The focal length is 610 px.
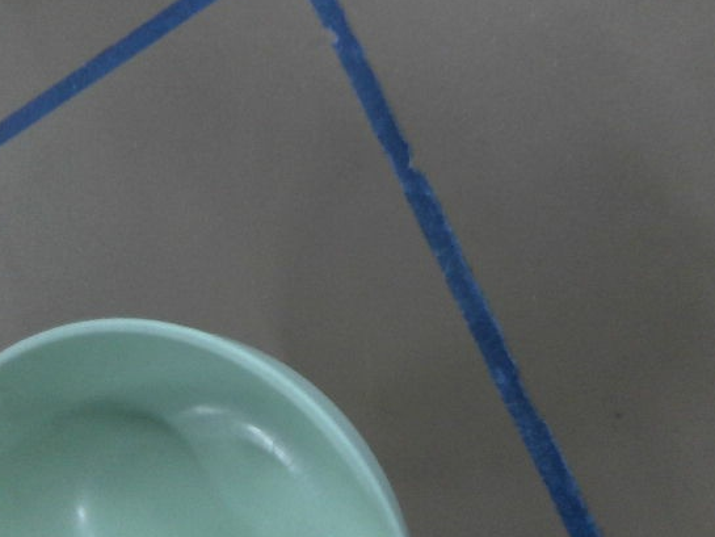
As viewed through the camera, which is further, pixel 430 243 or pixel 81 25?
pixel 81 25

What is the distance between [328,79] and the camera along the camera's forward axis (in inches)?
8.97

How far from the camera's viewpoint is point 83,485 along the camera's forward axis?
0.658 feet

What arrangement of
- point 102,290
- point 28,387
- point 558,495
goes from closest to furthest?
point 28,387 < point 558,495 < point 102,290

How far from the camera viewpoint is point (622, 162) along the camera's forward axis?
0.200 m

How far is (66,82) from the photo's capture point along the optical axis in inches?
10.33

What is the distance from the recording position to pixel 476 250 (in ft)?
0.700

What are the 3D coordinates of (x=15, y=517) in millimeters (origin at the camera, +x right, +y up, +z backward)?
(-108, -79, -193)

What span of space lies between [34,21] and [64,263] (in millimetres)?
109

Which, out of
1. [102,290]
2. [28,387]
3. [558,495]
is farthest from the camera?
[102,290]

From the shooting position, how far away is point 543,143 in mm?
207

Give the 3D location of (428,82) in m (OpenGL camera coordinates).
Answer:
(0.026, 0.067, -0.217)

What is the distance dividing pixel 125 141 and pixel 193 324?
0.083 m

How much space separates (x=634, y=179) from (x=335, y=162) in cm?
10.4

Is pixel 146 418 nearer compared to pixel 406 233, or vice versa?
pixel 146 418

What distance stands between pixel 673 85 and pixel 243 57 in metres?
0.156

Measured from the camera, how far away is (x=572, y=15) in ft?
0.666

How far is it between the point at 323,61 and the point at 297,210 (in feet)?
0.189

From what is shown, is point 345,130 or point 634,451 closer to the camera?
point 634,451

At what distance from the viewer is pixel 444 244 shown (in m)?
0.217

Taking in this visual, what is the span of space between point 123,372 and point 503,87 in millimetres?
157

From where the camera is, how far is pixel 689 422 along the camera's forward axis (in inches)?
7.69

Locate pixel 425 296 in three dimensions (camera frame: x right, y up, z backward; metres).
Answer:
(0.025, -0.010, -0.219)
